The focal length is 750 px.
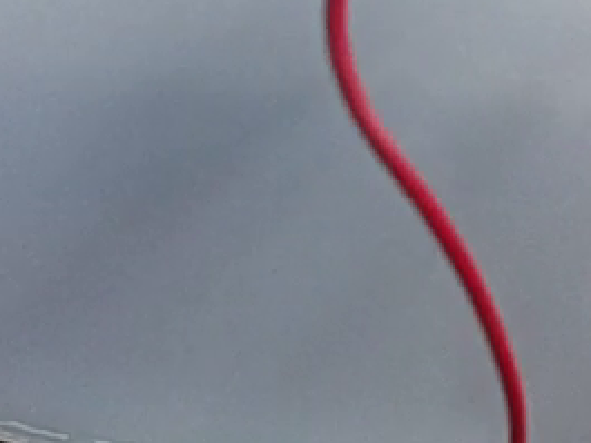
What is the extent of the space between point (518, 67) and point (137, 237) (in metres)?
0.332

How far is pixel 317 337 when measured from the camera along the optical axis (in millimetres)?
605

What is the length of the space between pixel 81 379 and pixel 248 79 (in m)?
0.316

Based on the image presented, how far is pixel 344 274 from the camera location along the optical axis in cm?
58.7

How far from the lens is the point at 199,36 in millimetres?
566

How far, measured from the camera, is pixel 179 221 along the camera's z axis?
1.989ft

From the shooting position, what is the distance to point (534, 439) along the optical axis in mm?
588

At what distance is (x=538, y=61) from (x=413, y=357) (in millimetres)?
252

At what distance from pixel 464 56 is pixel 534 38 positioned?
5.2 cm

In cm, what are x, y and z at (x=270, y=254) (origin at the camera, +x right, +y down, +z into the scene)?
(-1.9, 2.6, 59.6)

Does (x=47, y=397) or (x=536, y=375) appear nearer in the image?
(x=536, y=375)

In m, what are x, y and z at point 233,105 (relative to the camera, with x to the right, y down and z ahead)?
(-0.049, -0.088, 0.573)

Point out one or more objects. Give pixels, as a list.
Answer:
- thin red wire [487, 319]

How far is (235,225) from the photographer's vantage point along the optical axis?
59.6cm

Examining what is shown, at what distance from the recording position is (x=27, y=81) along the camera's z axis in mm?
607

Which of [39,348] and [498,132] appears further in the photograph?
[39,348]

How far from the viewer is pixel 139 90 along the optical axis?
1.925 feet

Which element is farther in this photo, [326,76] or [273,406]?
[273,406]
